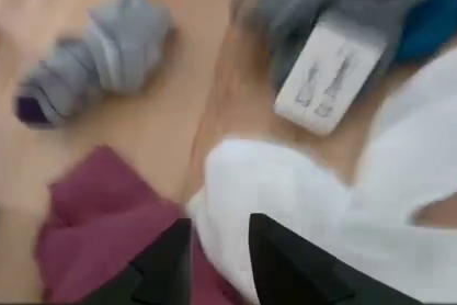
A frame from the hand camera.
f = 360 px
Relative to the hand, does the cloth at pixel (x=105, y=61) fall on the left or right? Left
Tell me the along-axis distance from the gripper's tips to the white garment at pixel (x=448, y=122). 0.056 m
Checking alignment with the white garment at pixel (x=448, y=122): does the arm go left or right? Right
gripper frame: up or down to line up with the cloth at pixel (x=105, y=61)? Up
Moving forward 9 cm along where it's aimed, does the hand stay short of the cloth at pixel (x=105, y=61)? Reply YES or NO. YES
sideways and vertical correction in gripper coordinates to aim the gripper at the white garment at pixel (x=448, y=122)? 0.103 m right and 0.024 m up
